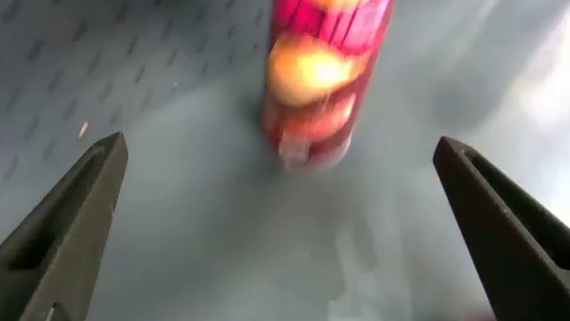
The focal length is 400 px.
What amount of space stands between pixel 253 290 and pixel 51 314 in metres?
0.172

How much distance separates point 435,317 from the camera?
0.753ft

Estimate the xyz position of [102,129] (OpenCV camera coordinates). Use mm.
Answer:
(-134, -23, 282)

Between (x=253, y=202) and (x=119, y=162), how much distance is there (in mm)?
149

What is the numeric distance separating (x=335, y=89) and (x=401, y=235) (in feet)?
0.338

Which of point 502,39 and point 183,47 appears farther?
point 502,39

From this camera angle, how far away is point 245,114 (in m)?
0.296

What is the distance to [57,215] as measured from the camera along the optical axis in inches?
3.44

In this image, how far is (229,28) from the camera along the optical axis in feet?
0.944

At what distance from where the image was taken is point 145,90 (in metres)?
0.281

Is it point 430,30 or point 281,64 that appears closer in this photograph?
point 281,64

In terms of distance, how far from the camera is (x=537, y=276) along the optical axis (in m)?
0.084

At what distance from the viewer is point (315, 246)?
0.247 m

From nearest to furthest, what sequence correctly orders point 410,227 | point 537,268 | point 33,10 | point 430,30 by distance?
point 537,268
point 33,10
point 410,227
point 430,30

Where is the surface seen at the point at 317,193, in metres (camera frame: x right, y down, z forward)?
(0.021, 0.021, 0.262)

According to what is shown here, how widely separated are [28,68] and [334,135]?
182 mm

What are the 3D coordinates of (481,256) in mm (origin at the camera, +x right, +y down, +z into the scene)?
(50, 25, 106)

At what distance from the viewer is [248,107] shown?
0.984 ft

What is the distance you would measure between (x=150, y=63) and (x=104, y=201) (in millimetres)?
185

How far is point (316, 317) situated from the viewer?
0.754 feet

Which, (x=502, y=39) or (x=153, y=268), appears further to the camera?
(x=502, y=39)

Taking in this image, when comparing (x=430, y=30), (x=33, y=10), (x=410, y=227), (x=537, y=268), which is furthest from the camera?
(x=430, y=30)

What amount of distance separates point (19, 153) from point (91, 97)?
0.206 ft
